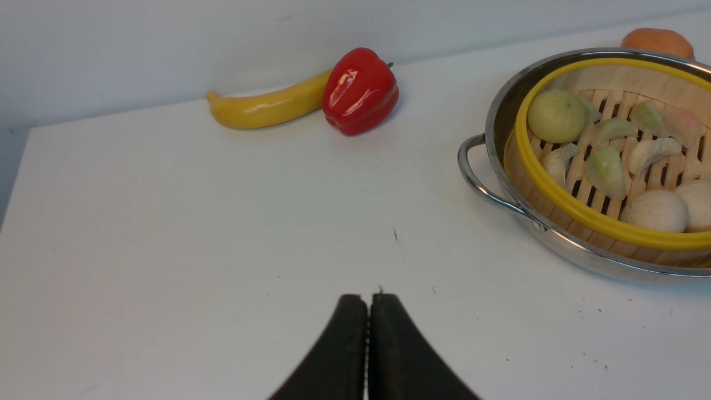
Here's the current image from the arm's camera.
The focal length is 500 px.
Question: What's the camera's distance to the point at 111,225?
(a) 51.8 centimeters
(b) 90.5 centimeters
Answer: (a)

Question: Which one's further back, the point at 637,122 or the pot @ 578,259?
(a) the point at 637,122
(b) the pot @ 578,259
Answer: (a)

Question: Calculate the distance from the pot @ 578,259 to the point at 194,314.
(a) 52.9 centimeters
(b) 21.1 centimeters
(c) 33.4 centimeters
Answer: (c)

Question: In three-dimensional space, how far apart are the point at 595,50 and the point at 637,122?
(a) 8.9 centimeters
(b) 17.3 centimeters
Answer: (a)

